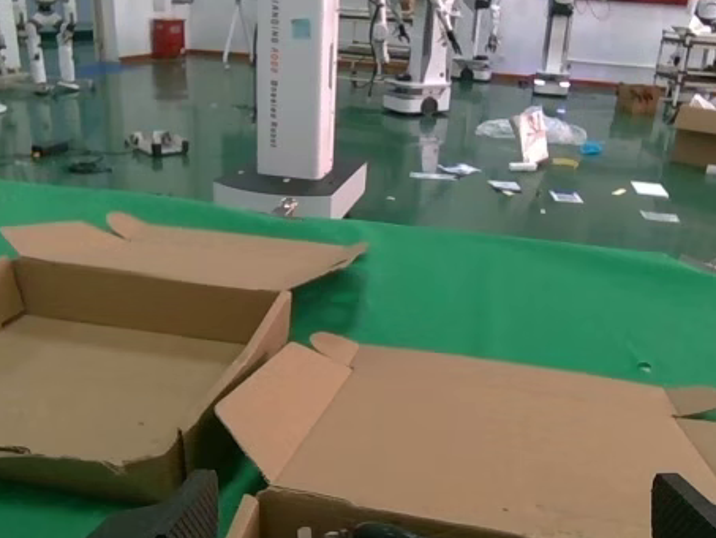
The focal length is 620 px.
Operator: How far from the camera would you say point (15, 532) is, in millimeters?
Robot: That's 337 millimeters.
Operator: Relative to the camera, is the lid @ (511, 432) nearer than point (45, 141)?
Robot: Yes
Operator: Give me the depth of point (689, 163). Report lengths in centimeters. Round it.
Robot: About 447 centimeters from the camera.
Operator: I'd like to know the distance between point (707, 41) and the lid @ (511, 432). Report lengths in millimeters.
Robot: Around 6457 millimeters, point to point.
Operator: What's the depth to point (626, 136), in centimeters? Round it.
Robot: I'd say 509 centimeters.
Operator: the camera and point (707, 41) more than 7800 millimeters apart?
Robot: No
